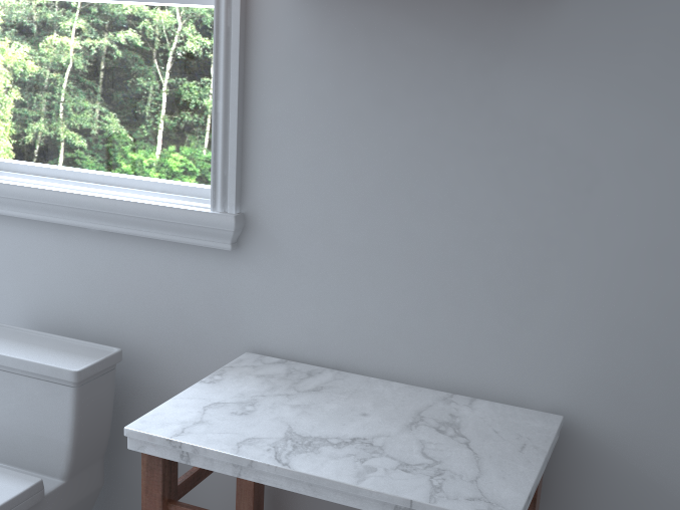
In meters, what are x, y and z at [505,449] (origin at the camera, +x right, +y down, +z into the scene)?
(0.35, 0.41, 1.85)

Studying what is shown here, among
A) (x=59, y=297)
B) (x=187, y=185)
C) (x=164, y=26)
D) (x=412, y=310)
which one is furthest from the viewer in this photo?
(x=164, y=26)

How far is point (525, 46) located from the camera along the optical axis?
6.32 feet

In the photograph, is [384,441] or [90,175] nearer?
[384,441]

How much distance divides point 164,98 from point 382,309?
1250 centimetres

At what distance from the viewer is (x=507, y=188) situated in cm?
200

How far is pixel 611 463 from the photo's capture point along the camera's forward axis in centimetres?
203

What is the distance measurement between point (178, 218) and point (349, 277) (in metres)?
0.48

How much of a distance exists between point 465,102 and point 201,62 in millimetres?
12592

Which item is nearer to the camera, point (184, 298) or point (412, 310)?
point (412, 310)

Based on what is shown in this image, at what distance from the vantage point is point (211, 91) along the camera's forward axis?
14.1 metres

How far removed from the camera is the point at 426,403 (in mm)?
2069

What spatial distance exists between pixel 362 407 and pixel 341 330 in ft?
0.86

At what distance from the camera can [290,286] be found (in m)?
2.27

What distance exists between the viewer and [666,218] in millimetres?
1881

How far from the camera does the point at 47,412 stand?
2.31m

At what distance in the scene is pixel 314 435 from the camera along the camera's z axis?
6.13 ft

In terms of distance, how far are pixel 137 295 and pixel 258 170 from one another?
527 millimetres

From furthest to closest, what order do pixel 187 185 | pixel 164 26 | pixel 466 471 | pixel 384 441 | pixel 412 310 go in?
pixel 164 26, pixel 187 185, pixel 412 310, pixel 384 441, pixel 466 471

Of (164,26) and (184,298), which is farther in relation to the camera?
(164,26)

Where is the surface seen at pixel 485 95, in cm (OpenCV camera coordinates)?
(32, -35, 198)

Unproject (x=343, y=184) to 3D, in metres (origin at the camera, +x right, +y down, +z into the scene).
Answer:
(0.01, -0.17, 2.15)

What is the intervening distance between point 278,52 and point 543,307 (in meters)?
0.87
